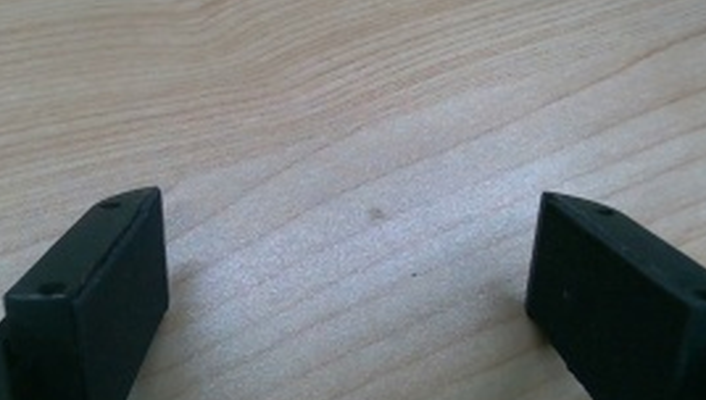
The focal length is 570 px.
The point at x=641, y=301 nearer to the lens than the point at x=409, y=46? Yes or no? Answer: yes
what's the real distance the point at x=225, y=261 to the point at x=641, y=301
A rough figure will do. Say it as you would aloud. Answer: seventy-three millimetres
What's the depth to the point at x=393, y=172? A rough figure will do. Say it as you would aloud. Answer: one hundred twenty-seven millimetres
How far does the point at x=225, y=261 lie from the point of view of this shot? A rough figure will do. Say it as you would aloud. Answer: one hundred thirteen millimetres
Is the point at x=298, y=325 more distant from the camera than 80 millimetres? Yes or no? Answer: yes
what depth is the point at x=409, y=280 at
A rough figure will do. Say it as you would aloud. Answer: one hundred sixteen millimetres
